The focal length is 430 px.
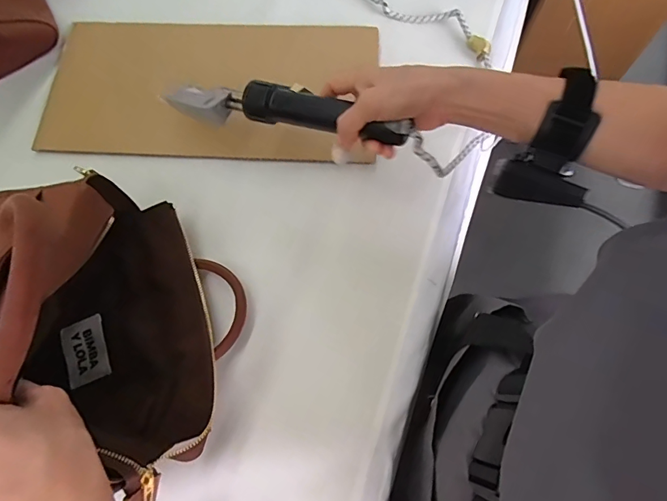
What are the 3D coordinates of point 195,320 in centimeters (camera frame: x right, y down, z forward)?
(-13.1, 6.6, 41.1)

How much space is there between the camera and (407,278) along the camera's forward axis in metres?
0.444

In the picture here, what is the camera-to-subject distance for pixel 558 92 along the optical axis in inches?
12.54

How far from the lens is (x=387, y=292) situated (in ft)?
1.451

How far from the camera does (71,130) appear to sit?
1.638ft

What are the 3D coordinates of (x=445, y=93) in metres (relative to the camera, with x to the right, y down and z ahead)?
(0.087, -0.122, 0.338)

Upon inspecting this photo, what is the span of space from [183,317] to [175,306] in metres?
0.014

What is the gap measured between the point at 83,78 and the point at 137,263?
24.8cm

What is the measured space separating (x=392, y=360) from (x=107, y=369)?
10.52 inches

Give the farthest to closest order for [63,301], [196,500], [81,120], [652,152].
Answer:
[81,120], [63,301], [196,500], [652,152]

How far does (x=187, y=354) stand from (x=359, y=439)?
0.574 feet

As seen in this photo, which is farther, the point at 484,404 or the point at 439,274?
the point at 439,274

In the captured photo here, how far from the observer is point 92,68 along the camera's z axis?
20.21 inches

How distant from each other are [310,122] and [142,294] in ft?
0.763

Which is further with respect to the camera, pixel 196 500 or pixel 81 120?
pixel 81 120

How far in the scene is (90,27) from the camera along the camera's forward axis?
53.8cm

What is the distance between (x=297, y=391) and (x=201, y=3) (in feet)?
1.768

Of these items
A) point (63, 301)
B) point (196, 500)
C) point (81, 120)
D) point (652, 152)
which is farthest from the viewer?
point (81, 120)

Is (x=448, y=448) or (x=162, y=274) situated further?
(x=162, y=274)

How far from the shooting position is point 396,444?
39.0 centimetres

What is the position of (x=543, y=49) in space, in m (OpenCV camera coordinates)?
(0.467, -0.447, 0.965)

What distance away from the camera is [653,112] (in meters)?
0.299

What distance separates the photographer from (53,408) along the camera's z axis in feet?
0.821
